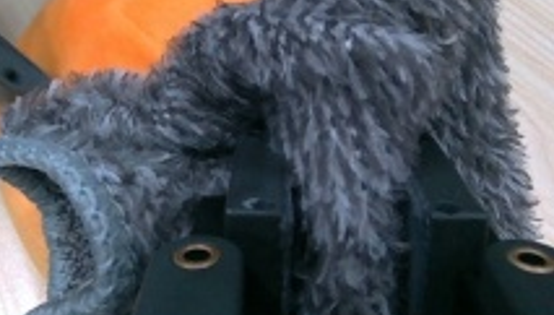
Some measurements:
### how much further is pixel (9, 35) than the cloth located at (375, 48) from the cam
Report lengths in cm. Return JSON.
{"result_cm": 16.8}

### How far away from the viewer does pixel (485, 298) sit? Report lengths in cm. Return JSON.
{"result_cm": 6.7}

### Relative to the camera, is pixel (180, 121) nearer than pixel (266, 279)? Return JSON.
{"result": false}

